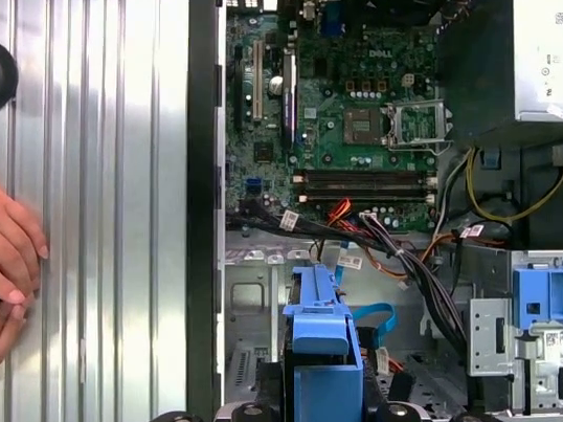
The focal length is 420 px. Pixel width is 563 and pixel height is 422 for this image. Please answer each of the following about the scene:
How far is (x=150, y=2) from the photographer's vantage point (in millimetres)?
478

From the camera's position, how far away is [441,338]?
46.5 centimetres

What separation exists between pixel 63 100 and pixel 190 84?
0.830 feet

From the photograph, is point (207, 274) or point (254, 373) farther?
point (254, 373)

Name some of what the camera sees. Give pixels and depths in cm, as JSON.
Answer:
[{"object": "cage", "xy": [252, 306], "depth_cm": 47.1}, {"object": "carrier", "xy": [322, 357], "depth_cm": 12.6}]

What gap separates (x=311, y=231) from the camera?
39.1 centimetres

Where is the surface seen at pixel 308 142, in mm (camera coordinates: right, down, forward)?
(30, -76, 462)

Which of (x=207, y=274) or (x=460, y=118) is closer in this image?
(x=207, y=274)

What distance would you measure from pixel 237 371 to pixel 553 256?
0.30m

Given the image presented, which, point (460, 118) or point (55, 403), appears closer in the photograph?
point (460, 118)

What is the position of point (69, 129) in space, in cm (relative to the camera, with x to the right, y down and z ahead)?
(-24.0, -9.3, 47.3)

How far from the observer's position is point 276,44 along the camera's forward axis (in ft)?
1.51

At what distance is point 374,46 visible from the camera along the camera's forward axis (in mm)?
466

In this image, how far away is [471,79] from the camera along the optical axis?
40.0cm

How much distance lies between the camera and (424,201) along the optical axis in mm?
460

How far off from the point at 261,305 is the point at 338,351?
1.171 ft

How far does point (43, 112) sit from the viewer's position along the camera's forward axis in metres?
0.47
